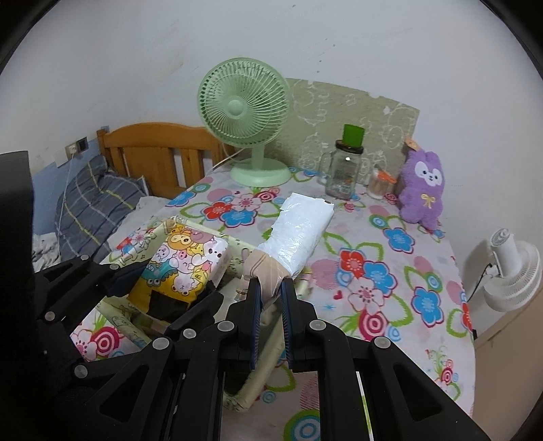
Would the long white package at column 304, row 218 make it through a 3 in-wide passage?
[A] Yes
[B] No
[A]
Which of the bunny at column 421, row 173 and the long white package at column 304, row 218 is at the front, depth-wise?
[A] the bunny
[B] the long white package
[B]
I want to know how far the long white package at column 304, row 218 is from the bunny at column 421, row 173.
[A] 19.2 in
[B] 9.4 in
[A]
